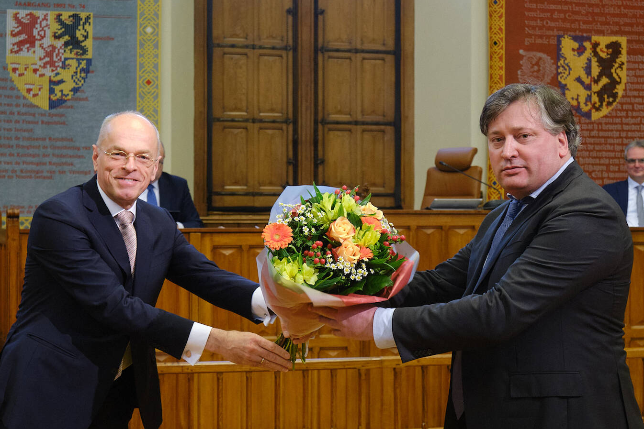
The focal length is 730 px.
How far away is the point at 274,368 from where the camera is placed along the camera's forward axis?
7.57 feet

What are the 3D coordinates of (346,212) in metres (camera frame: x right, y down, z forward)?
(0.07, -0.01, 1.95)

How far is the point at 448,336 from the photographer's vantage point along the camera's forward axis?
5.90 ft

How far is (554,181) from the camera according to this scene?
1.89 meters

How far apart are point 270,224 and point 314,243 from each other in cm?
18

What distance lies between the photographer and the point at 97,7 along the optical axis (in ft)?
23.3

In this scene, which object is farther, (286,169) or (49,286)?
(286,169)

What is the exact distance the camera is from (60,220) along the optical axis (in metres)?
2.03

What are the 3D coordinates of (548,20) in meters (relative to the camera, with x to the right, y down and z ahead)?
(2.42, -2.08, 7.95)

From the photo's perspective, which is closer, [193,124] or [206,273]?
[206,273]

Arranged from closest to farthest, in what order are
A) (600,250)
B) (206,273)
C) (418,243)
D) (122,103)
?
1. (600,250)
2. (206,273)
3. (418,243)
4. (122,103)

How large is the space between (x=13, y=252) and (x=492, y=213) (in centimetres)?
304

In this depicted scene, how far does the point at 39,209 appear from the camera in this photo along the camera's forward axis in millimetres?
2088

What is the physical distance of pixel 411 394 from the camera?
182 inches

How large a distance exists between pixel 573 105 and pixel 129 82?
15.4 feet

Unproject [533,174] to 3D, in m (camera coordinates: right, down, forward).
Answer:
(0.54, -0.10, 1.90)

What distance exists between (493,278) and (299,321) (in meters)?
0.55

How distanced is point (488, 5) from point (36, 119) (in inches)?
188

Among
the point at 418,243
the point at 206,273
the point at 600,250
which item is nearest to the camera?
the point at 600,250

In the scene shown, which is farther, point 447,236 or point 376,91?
point 376,91

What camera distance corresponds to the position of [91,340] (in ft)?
6.67

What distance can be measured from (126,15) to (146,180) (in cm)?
549

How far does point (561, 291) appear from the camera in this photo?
68.4 inches
